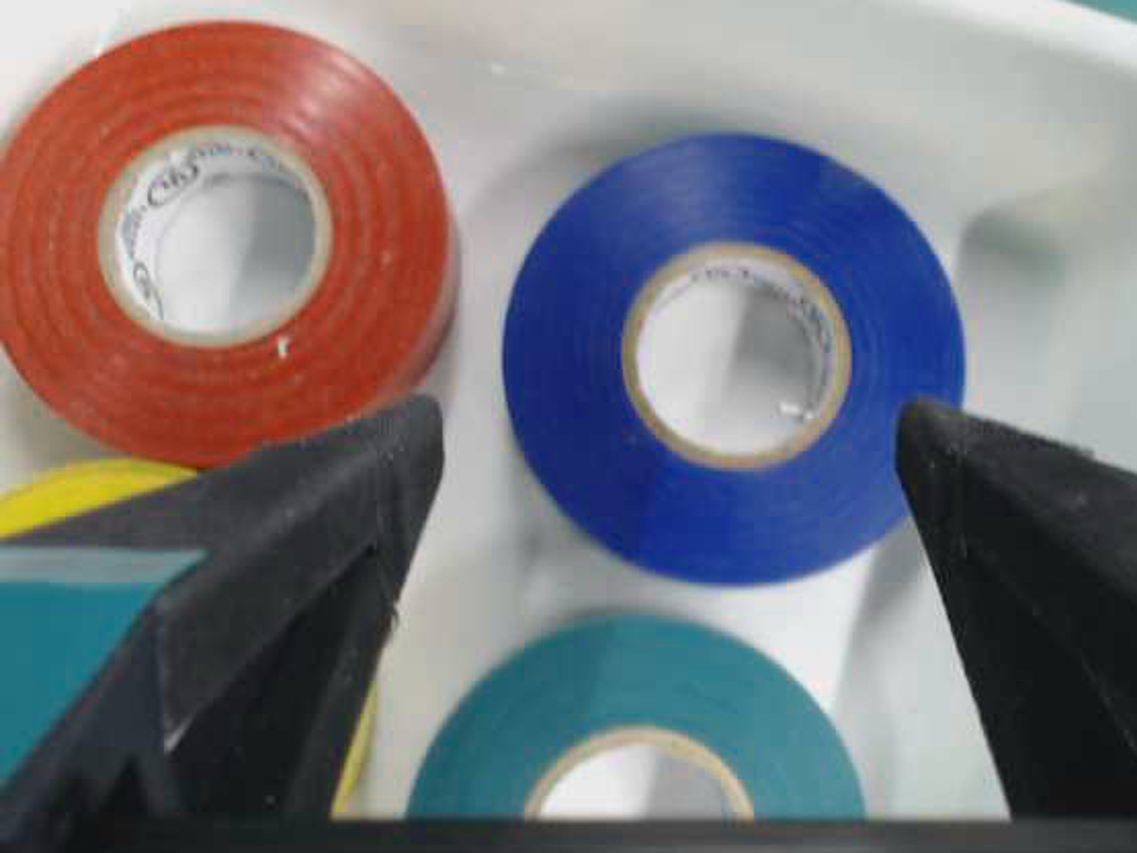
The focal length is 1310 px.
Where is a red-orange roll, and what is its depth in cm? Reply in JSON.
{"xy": [371, 286], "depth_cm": 20.3}
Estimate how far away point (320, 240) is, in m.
0.203
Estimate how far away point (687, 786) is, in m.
0.216
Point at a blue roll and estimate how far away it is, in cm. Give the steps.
Location: (564, 376)
Endpoints: (626, 561), (829, 155)
Size in the image = sqrt((829 - 626)^2 + (561 - 155)^2) = 454 px
True size ≈ 7.5 cm
Distance from the camera = focal length * true size / size in the image = 1310 * 7.5 / 454 = 21.6 cm
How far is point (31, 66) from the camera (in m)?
0.231
